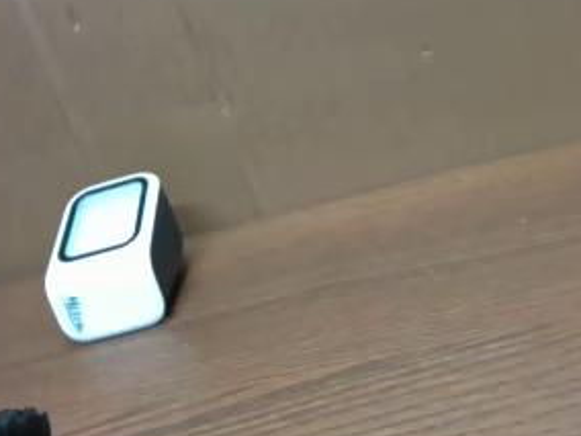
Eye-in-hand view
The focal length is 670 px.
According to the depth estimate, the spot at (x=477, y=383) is 14.2 in from the camera.
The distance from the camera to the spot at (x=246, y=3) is 23.0 in.
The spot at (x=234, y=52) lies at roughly 23.9 in from the camera.
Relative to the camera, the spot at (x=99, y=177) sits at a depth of 26.9 in.
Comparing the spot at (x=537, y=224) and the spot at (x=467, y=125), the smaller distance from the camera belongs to the spot at (x=537, y=224).
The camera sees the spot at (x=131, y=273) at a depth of 20.7 in.
